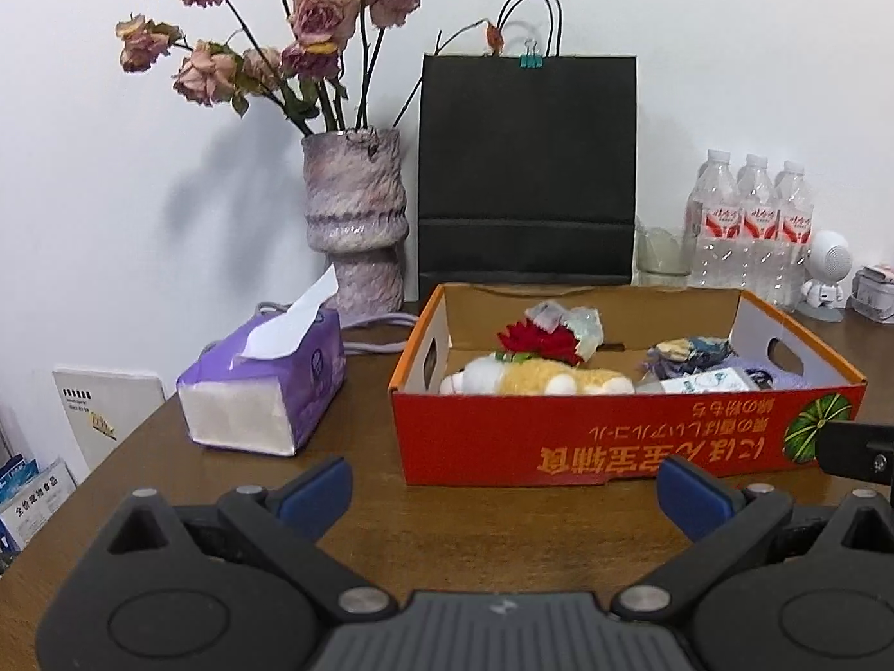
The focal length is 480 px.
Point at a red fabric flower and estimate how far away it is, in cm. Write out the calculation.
Pixel: (521, 338)
Endpoints: (504, 331), (575, 347)
Size in pixels = √((575 - 504)² + (347 - 331)²) = 73 px
True size ≈ 5.0 cm
Depth = focal length · true size / size in pixels = 480 · 5.0 / 73 = 32.9 cm
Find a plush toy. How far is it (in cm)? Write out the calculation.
Pixel: (485, 376)
Endpoints: (452, 374), (625, 376)
Size in pixels = √((625 - 452)² + (376 - 374)²) = 173 px
True size ≈ 12.5 cm
Depth = focal length · true size / size in pixels = 480 · 12.5 / 173 = 34.7 cm
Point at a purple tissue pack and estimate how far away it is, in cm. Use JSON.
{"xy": [239, 402], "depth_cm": 30.7}
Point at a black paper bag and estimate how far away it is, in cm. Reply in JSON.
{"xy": [528, 157], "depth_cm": 52.5}
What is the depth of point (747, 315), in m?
0.469
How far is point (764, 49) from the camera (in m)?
0.542
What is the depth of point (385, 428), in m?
0.370
